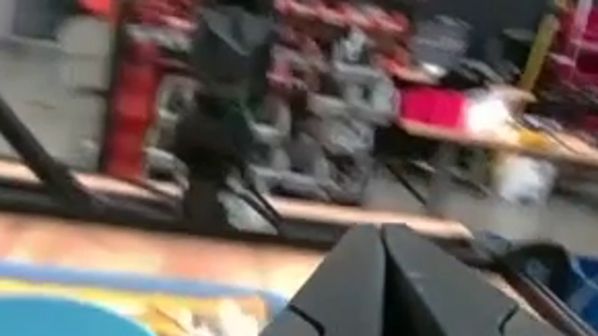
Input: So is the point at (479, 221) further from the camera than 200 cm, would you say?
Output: Yes.
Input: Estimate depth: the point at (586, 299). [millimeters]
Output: 2644 mm.
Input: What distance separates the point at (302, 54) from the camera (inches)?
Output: 92 in.
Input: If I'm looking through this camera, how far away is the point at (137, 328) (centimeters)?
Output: 38 cm.
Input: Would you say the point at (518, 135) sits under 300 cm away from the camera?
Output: Yes.
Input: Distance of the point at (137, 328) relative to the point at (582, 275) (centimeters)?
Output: 278 cm.
